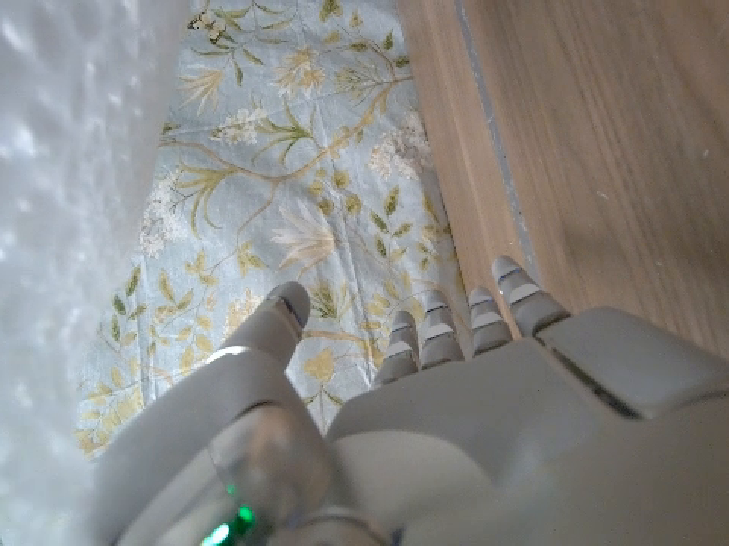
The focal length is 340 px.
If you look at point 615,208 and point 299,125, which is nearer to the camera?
point 615,208

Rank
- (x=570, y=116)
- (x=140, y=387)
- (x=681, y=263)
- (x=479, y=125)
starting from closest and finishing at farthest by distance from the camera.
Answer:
(x=681, y=263), (x=570, y=116), (x=479, y=125), (x=140, y=387)

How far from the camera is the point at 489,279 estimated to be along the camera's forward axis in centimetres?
37.9

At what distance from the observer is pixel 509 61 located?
0.772 feet

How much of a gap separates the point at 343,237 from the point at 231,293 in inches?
7.42

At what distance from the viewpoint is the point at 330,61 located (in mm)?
639

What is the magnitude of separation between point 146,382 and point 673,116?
644mm

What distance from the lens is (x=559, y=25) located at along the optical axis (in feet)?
0.57

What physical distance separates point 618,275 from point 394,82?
55.2 cm

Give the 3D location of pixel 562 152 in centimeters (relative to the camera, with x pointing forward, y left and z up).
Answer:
(19.2, -11.7, 6.5)

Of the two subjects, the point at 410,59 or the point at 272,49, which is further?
the point at 272,49

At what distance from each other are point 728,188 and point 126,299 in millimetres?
696

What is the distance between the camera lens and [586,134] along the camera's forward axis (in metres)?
0.17

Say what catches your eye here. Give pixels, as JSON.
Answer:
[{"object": "wrap", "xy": [35, 228]}]

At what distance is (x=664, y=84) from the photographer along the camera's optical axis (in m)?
0.12

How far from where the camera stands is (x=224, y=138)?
2.070 ft

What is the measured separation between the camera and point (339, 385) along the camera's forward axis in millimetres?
468

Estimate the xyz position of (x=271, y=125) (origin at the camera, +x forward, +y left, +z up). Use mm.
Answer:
(631, 165, 244)
